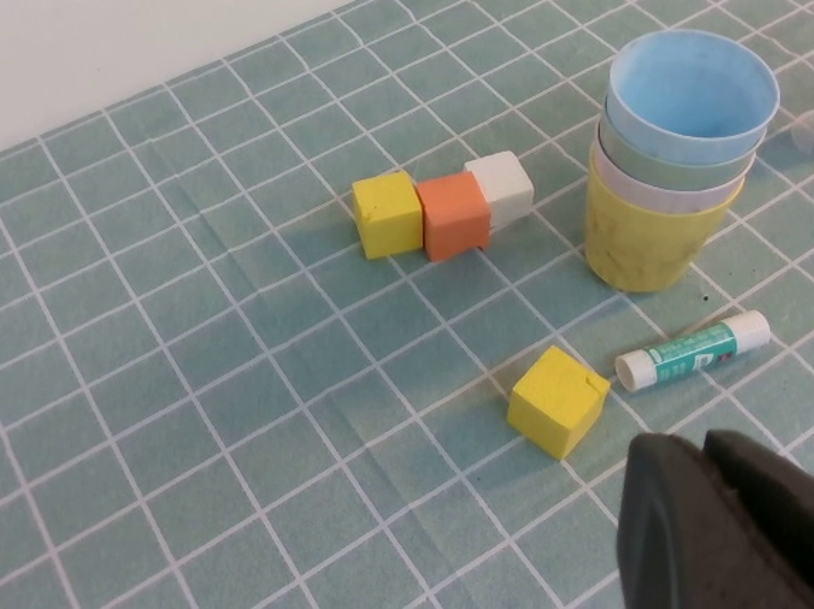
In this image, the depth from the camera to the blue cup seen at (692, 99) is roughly 44.0 cm.
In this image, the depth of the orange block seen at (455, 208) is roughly 49.7 cm.
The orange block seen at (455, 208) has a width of 3.8 cm.
